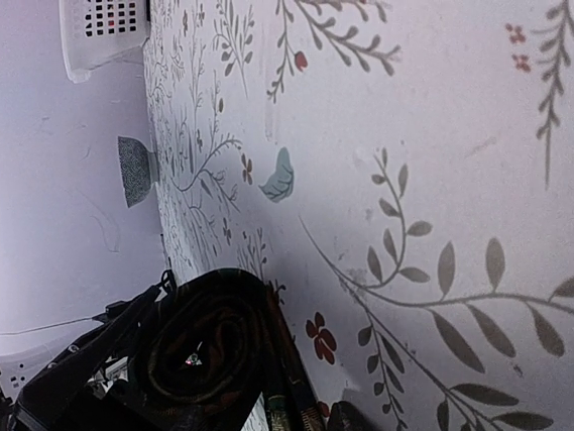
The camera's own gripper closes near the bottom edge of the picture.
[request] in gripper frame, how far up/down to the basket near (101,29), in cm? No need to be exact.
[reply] Up by 17 centimetres
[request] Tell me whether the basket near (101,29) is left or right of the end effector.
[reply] Left
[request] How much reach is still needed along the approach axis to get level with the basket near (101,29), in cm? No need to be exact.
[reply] Around 34 centimetres
